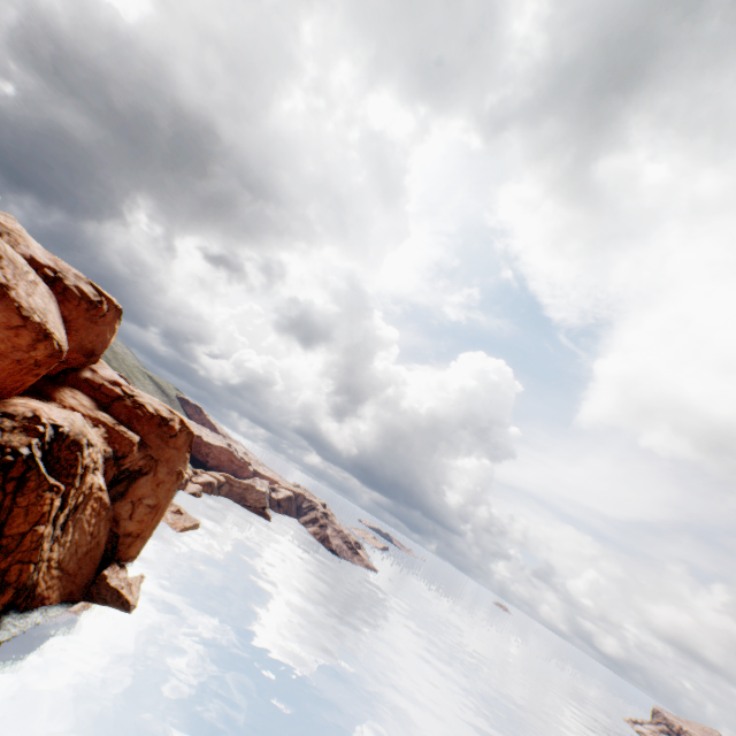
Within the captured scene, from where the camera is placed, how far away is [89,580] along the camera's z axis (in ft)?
131

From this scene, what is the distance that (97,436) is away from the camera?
1729 inches

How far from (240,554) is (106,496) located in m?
43.3

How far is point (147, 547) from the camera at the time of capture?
57.6 m

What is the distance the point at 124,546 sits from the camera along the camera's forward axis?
4950 cm

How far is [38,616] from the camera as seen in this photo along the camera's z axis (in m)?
33.5

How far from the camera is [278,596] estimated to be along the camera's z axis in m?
68.9

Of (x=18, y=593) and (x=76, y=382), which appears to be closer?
(x=18, y=593)

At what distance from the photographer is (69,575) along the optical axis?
37969 mm

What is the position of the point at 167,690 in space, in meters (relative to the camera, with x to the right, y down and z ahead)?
(-18.68, 30.02, 34.25)

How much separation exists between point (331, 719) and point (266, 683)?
9115mm

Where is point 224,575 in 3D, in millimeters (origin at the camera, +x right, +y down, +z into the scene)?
(-24924, 36135, 64062)

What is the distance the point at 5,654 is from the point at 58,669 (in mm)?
3978

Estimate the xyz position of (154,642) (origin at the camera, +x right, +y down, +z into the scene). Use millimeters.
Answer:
(-22717, 29207, 39188)

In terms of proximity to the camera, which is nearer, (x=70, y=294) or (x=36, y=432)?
(x=36, y=432)

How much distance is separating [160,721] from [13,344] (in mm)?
34767

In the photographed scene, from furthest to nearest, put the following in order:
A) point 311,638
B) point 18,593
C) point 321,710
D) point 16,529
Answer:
point 311,638
point 321,710
point 18,593
point 16,529

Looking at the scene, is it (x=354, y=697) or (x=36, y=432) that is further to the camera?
(x=354, y=697)

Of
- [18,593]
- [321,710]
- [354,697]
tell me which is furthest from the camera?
[354,697]

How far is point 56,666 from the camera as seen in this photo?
99.0 ft

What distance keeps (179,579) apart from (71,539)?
70.4 ft

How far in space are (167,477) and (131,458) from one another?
8.49 meters

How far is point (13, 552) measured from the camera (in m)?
30.0
